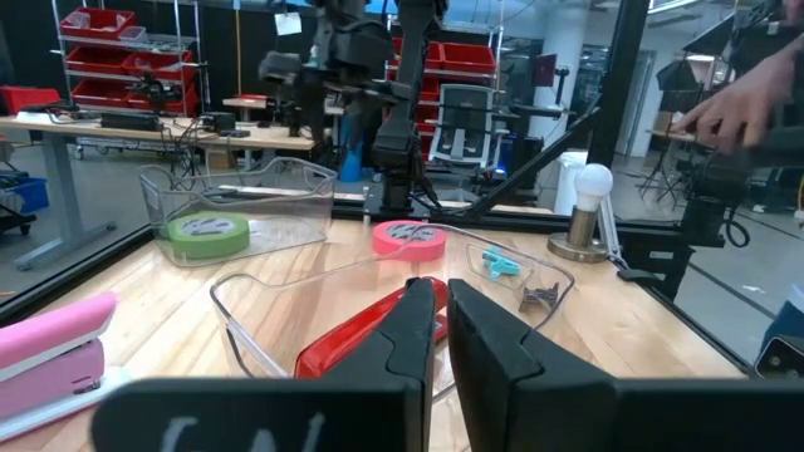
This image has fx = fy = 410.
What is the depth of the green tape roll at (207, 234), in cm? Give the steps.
Real size ≈ 6.2 cm
Edge pixels: (208, 211), (208, 258)
Size in the image = 258 - 211 = 47 px
Distance from the camera = focal length × real size / size in the image = 410 × 6.2 / 47 = 54.1 cm
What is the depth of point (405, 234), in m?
0.65
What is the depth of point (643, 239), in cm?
77.0
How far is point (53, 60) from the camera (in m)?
3.67
